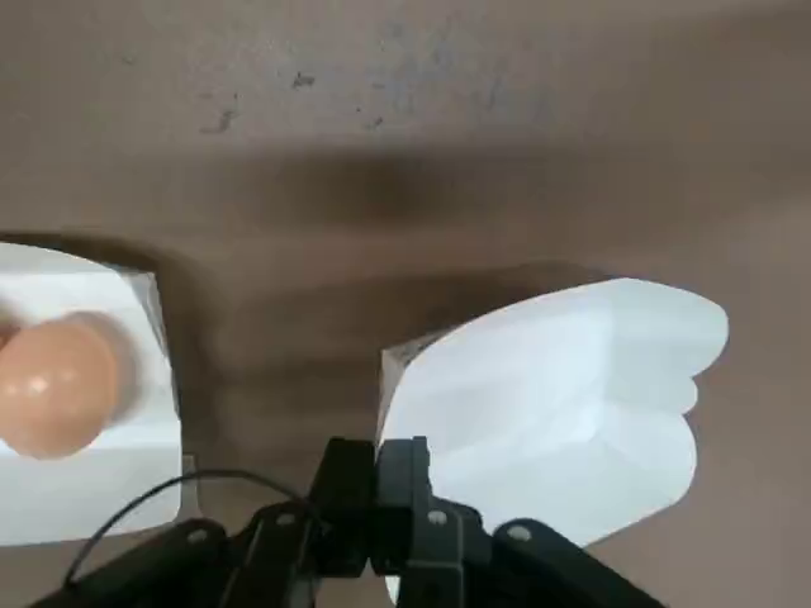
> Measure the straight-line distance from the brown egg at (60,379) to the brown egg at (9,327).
Roughly 41 mm in a straight line.
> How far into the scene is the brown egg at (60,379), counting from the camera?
Approximately 182 mm.
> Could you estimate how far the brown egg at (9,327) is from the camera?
It's 198 mm away.
